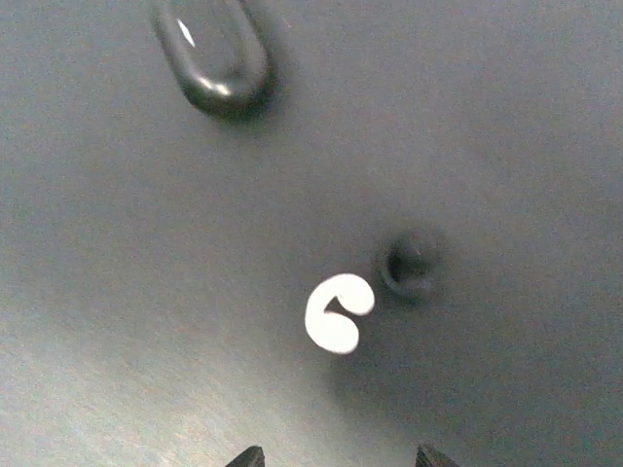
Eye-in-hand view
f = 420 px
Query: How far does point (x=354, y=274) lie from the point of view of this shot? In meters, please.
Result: Roughly 0.163 m.
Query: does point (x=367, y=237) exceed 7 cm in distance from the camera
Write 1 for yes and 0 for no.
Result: 1
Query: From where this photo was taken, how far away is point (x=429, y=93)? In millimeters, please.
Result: It's roughly 176 mm from the lens.
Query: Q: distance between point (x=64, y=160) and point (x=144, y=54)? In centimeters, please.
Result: About 5.9 cm apart.
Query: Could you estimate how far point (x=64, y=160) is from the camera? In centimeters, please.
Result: Approximately 18.6 cm.
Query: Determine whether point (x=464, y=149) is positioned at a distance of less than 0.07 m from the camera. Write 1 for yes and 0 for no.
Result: 0
